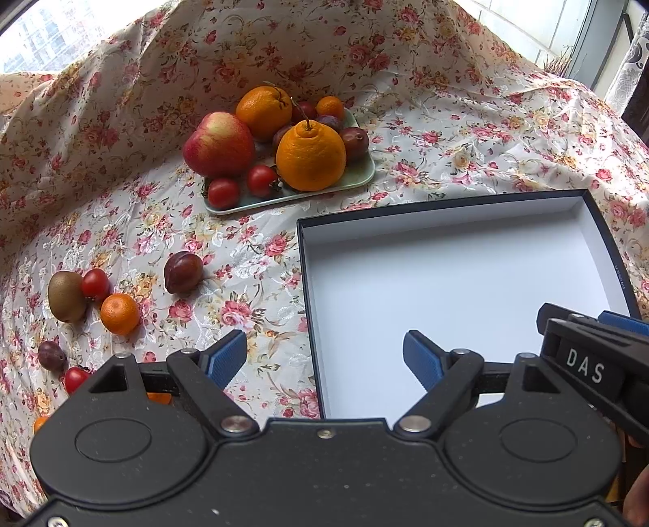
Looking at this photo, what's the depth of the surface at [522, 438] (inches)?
1.9 inches
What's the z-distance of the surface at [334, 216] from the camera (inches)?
9.5 inches
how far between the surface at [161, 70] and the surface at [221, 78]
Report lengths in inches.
3.1 inches
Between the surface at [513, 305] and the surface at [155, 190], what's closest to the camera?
the surface at [513, 305]
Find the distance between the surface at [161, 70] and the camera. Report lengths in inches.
10.5 inches
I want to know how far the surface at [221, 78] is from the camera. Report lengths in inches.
11.7 inches
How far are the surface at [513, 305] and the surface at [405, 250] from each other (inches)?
4.5 inches
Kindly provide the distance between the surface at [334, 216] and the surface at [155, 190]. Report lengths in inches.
9.4 inches
